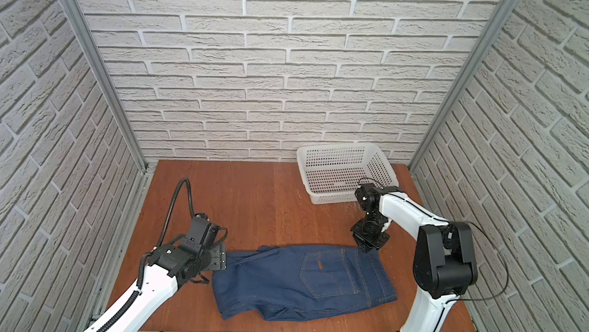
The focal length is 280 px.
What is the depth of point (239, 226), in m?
1.065
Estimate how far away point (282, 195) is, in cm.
115.0
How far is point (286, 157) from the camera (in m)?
1.261
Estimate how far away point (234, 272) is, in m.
0.849
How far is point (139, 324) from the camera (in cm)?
48.1
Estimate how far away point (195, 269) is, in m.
0.579
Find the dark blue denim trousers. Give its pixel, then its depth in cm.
(272, 284), 87.7 cm
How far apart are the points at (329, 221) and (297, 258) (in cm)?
23.5
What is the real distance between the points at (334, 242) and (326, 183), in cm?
27.3
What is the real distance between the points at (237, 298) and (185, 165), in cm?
68.8
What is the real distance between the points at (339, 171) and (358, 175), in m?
0.080
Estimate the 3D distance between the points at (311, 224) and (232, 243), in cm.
30.2
